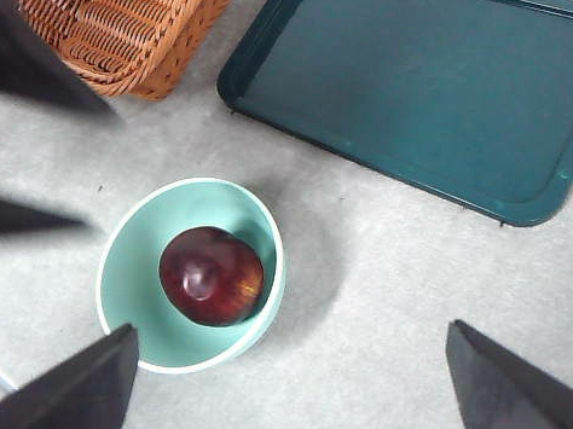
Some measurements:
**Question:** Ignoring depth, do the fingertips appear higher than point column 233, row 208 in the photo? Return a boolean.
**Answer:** false

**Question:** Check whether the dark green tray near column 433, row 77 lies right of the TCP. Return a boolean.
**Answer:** true

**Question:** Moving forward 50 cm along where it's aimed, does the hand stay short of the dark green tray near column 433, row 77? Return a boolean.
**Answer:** false

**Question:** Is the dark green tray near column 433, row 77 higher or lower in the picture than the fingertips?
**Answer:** higher

